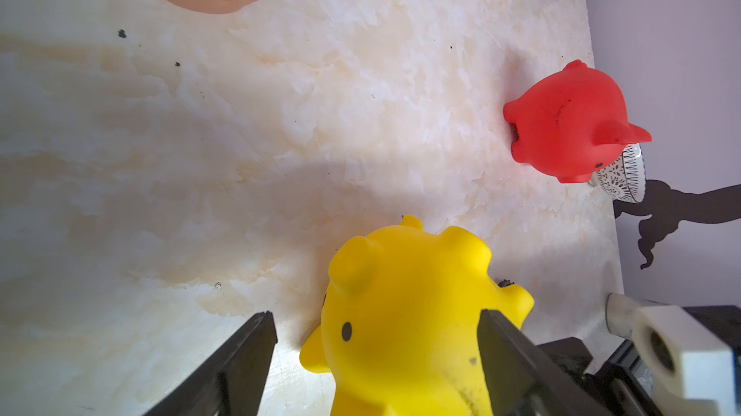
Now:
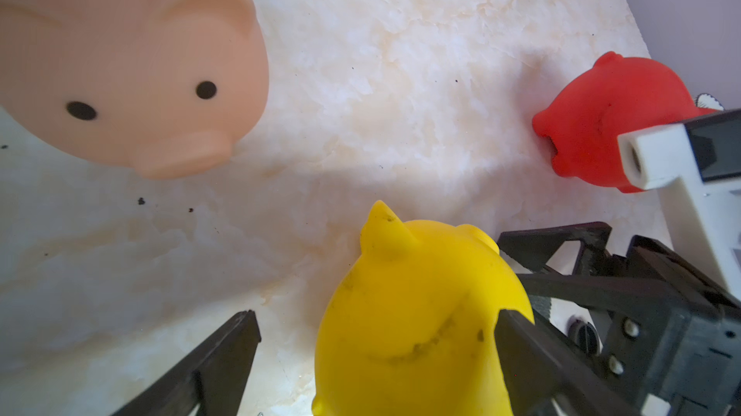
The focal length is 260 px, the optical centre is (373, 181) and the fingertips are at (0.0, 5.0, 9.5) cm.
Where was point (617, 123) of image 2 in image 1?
[572, 117]
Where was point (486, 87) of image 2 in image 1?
[474, 64]
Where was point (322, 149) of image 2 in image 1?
[321, 58]
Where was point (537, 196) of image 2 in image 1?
[495, 171]
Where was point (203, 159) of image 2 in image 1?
out of view
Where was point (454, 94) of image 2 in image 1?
[447, 58]
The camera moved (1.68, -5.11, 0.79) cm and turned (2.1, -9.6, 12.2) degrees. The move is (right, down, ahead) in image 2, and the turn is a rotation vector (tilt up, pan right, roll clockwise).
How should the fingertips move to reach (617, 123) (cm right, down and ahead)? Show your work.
Match in image 1: (572, 117)
Lens distortion: small
Corrected for the turn = (572, 117) rotated by (-2.1, 9.6, -12.2) degrees = (627, 67)
Disparity in y = 67 - 123 = -56 px
Pixels from centre = 67 - 181 = -114 px
Depth = (focal length * move down - pixels from centre * move ahead) / disparity = (260 * (-5.11) - (-114) * 0.79) / (-56) = (-1328.6 - (-90.06)) / (-56) = -1238.54 / (-56) = 22.1 cm
Right of the camera ~ 20.8 cm
Down from the camera ~ -4.6 cm
Offset = (right, down, depth) - fingertips = (20.8, -4.6, 22.1) - (0.0, 5.0, 9.5) = (20.8, -9.6, 12.6) cm
Between the fingers? no
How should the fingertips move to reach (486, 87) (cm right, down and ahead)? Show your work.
Match in image 1: (474, 64)
Lens distortion: small
Corrected for the turn = (474, 64) rotated by (-2.1, 9.6, -12.2) degrees = (497, 43)
Disparity in y = 43 - 87 = -44 px
Pixels from centre = 43 - 181 = -138 px
Depth = (focal length * move down - pixels from centre * move ahead) / disparity = (260 * (-5.11) - (-138) * 0.79) / (-44) = (-1328.6 - (-109.02)) / (-44) = -1219.58 / (-44) = 27.7 cm
Right of the camera ~ 12.0 cm
Down from the camera ~ -9.3 cm
Offset = (right, down, depth) - fingertips = (12.0, -9.3, 27.7) - (0.0, 5.0, 9.5) = (12.0, -14.3, 18.2) cm
Between the fingers? no
